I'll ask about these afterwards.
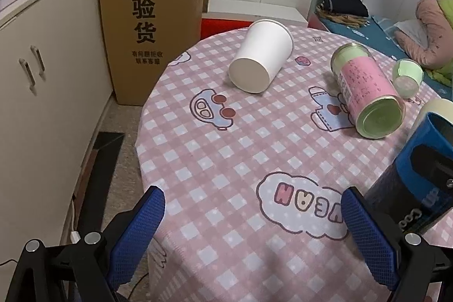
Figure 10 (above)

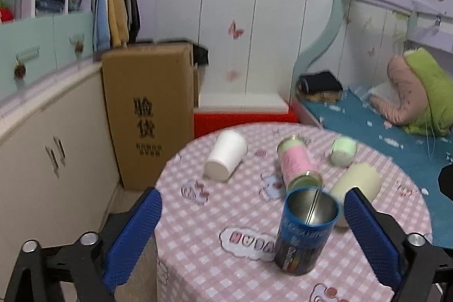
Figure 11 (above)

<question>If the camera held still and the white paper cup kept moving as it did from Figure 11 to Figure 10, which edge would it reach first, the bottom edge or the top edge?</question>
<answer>The top edge</answer>
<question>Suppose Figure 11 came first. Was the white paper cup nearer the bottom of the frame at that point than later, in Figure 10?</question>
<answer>Yes</answer>
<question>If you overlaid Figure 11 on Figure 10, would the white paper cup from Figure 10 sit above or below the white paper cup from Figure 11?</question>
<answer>Above</answer>
